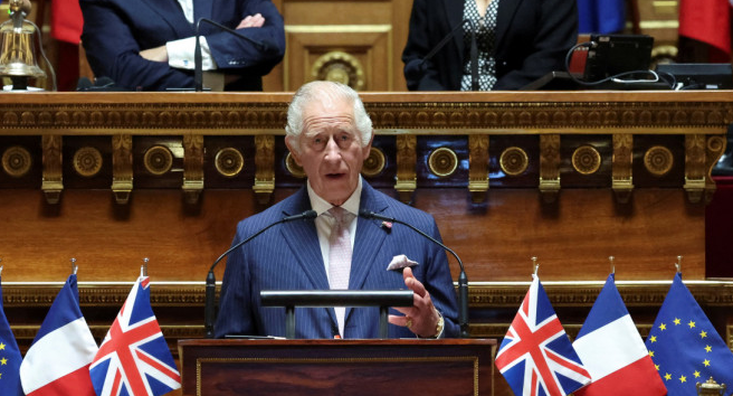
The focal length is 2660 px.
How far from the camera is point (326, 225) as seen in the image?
25.9 feet

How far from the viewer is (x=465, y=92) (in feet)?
29.6

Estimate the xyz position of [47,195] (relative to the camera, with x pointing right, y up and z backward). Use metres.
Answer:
(-1.07, 0.01, -8.92)

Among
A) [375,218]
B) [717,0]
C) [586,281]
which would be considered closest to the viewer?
[375,218]

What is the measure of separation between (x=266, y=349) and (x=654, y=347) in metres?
2.80

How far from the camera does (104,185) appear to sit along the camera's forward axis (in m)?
9.03

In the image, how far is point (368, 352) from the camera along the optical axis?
6018mm

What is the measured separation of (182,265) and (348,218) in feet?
4.05

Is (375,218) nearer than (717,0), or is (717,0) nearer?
(375,218)

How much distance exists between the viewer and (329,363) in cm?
602

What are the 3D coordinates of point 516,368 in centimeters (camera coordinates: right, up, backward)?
(46, -52, -812)

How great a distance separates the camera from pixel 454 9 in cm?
1048

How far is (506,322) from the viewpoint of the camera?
8.91 m

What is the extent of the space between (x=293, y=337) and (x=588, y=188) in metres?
2.89

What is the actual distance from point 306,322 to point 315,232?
393mm

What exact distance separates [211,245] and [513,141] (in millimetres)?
1088

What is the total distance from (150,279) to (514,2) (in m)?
2.19

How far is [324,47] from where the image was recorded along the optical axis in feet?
46.7

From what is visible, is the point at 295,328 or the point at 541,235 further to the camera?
the point at 541,235

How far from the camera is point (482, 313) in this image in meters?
8.92

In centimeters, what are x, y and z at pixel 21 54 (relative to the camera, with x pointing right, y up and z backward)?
(-127, 53, -977)

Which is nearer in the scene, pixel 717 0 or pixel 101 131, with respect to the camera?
pixel 101 131

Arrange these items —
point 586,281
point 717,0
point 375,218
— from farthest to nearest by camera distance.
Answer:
point 717,0 > point 586,281 > point 375,218
